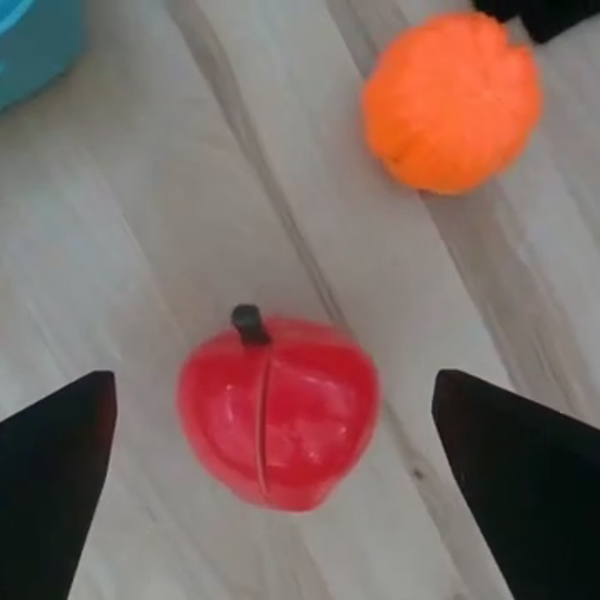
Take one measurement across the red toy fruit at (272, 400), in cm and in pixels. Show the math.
Actual size: about 5.5 cm
Edge pixels: (202, 345), (354, 465)
Apparent size = sqrt((354 - 202)^2 + (465 - 345)^2) = 194 px
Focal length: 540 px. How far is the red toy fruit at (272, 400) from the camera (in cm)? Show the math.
Distance = focal length * actual size / apparent size = 540 * 5.5 / 194 = 15.3 cm
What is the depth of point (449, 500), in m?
0.193
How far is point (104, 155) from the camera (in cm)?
18.5
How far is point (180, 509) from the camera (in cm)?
19.4
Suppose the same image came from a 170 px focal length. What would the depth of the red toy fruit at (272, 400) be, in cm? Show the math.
Distance = focal length * actual size / apparent size = 170 * 5.5 / 194 = 4.8 cm
